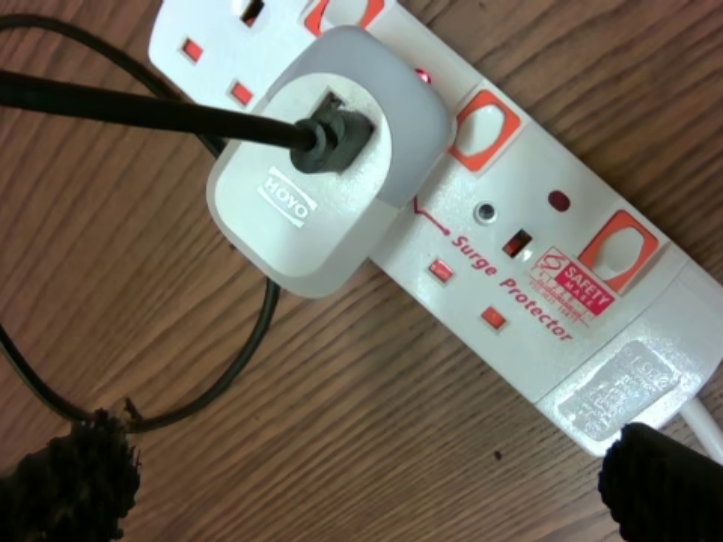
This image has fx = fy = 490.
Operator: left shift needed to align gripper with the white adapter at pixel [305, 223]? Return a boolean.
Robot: True
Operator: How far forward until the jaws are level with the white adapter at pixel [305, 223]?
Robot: 4.8 cm.
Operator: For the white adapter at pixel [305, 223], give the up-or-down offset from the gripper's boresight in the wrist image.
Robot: Up by 2.9 cm.
